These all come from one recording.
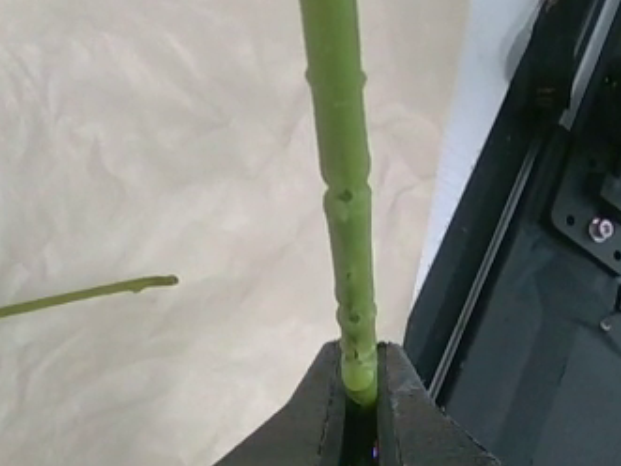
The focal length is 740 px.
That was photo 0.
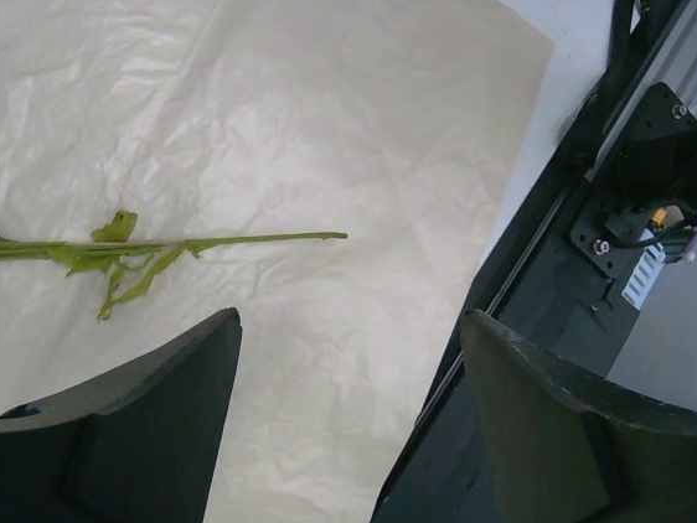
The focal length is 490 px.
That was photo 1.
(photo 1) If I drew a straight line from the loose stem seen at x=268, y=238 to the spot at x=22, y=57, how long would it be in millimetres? 189
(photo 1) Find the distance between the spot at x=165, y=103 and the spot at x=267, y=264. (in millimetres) 129
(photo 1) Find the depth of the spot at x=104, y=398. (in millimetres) 81
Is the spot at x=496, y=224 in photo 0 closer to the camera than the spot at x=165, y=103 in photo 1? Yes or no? No.
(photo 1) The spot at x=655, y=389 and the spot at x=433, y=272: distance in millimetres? 271
